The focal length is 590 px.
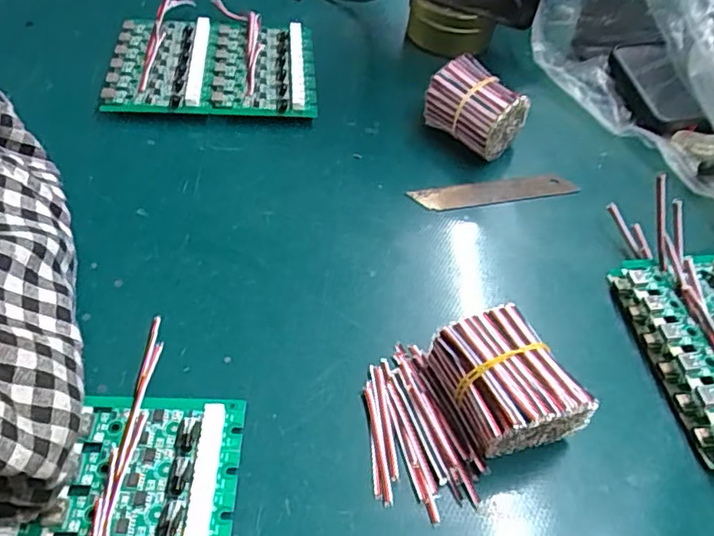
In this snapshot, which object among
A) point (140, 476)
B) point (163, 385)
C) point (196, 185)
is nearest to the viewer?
point (140, 476)

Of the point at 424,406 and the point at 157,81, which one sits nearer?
the point at 424,406

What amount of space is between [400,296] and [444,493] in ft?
0.309

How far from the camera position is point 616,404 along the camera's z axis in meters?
0.257

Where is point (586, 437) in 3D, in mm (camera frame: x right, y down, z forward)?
(94, 70, 244)

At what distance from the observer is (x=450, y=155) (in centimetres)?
35.8

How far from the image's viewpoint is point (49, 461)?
17.8cm

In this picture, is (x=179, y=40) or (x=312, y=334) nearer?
(x=312, y=334)

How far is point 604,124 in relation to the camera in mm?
393

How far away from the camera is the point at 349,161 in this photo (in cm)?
34.7

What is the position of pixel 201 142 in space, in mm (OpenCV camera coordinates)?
(-91, -73, 347)

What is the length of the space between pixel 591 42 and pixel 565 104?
0.222ft

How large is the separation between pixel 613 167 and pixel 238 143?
0.802 feet

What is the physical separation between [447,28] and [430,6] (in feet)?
0.062

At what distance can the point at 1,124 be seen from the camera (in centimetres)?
26.1

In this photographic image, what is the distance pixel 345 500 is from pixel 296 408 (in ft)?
0.138

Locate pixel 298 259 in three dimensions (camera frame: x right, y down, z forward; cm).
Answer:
(-2.9, -0.4, 29.5)

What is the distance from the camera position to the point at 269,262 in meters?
0.293

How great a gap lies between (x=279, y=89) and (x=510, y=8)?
168mm

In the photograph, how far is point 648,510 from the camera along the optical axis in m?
0.227

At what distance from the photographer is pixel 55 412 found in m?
0.187

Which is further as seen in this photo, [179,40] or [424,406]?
[179,40]

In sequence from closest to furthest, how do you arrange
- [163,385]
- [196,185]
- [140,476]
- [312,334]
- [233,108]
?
[140,476], [163,385], [312,334], [196,185], [233,108]
